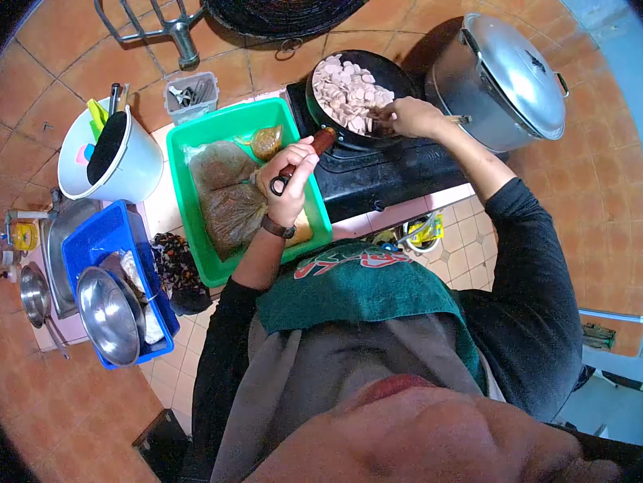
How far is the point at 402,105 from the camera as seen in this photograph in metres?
0.35

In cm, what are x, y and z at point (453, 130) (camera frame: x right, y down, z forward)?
(19.7, -16.6, 30.5)

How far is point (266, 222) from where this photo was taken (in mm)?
372

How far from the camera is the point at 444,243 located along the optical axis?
168.6cm

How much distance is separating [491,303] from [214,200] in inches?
22.91

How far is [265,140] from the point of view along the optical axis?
1.905ft

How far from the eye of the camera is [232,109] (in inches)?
20.32

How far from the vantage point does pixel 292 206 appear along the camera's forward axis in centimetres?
33.8

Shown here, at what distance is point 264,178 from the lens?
0.33 m

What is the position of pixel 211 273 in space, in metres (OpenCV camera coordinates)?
(-0.245, 0.071, 0.506)

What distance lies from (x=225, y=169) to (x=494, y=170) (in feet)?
1.82

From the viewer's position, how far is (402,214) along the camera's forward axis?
0.69 metres

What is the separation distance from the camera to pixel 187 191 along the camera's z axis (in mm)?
503

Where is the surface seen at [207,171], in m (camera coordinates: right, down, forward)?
(-0.271, -0.165, 0.522)
